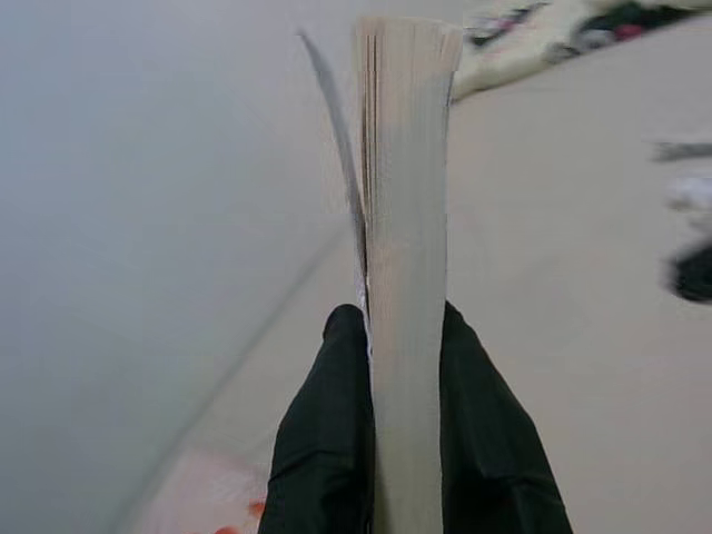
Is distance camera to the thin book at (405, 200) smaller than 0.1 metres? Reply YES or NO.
YES
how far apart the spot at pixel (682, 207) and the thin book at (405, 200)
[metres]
roughly 0.610 metres
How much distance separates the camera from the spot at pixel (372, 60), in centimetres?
roughly 8.5 centimetres
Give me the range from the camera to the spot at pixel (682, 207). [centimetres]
roughly 55.1 centimetres
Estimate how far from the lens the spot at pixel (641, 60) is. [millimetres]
roughly 842 millimetres
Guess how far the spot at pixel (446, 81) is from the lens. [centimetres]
roughly 8.8 centimetres
